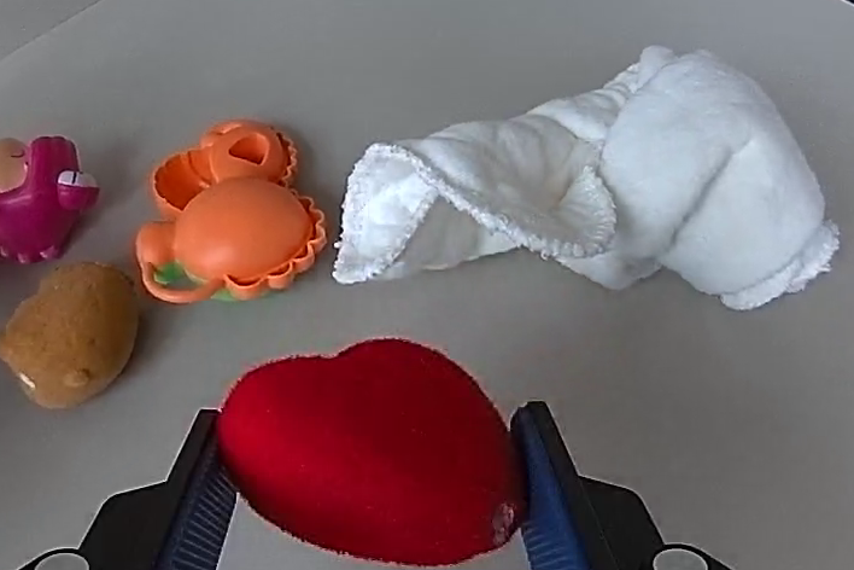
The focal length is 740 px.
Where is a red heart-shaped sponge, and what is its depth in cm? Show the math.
Pixel: (375, 453)
Endpoints: (238, 488), (507, 431)
Size in the image = √((507 - 238)² + (488 - 431)²) = 275 px
Real size ≈ 4.1 cm
Depth = focal length × real size / size in the image = 740 × 4.1 / 275 = 11.0 cm
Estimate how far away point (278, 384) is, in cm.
10.6
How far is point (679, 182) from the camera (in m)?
0.160
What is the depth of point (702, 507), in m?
0.155
